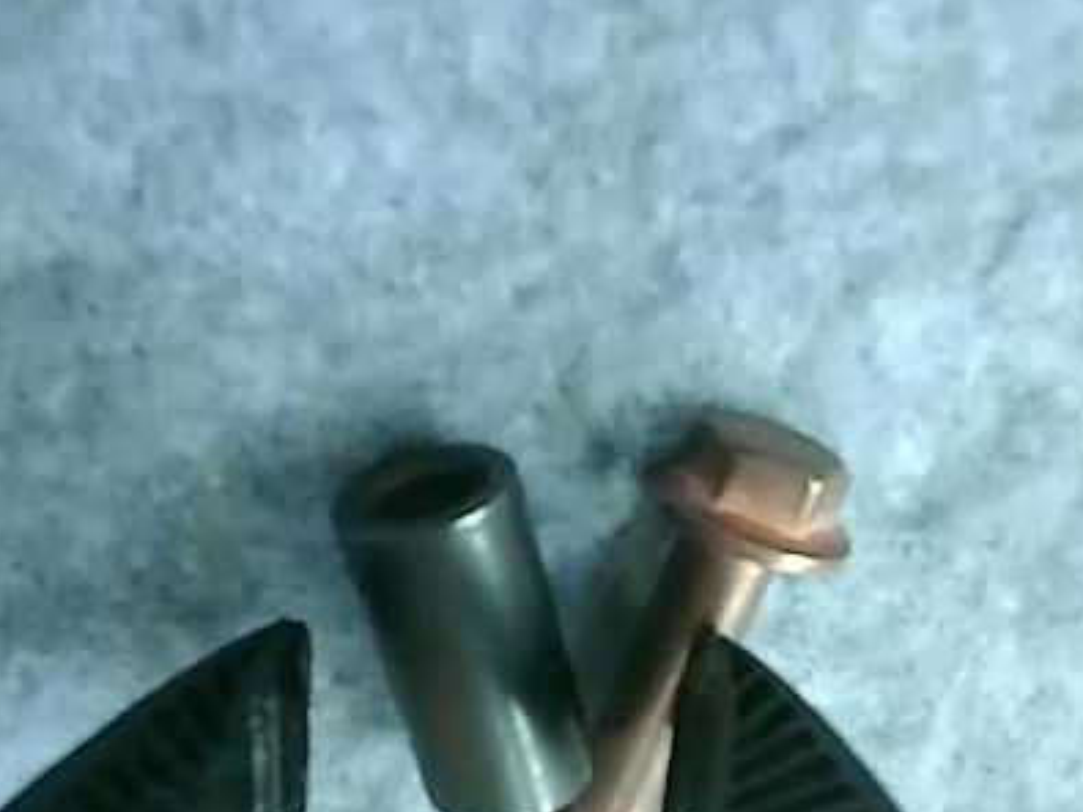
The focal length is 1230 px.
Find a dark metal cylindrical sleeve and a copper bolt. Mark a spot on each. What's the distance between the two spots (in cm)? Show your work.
Dark metal cylindrical sleeve: at (431, 525), depth ≈ 10.7 cm
Copper bolt: at (752, 492), depth ≈ 11.5 cm
Difference in the image plane ≈ 3.0 cm
Depth difference = 11.5 - 10.7 = 0.8 cm
Distance = √(difference in the image plane² + depth difference²) = √(3.0² + 0.8²) = 3.1 cm
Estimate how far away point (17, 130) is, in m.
0.11
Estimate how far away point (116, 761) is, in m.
0.10
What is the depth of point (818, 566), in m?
0.12
